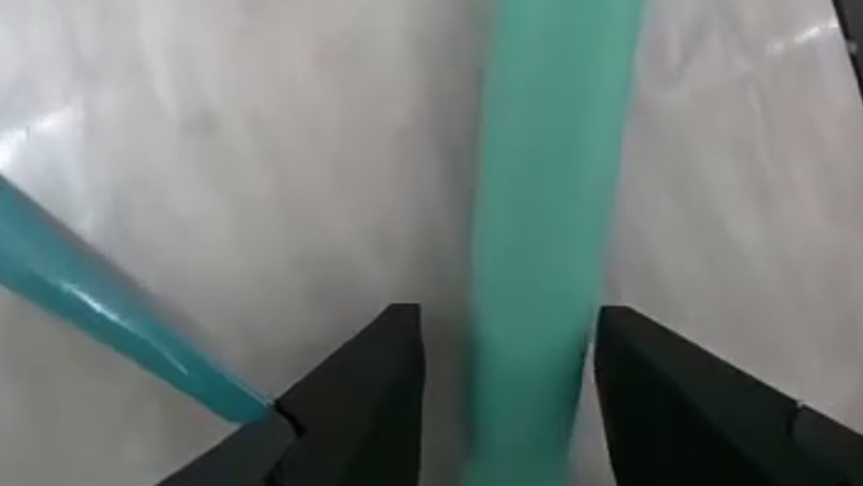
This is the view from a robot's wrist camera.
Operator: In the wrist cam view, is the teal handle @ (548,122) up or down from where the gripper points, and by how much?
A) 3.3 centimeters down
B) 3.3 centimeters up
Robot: B
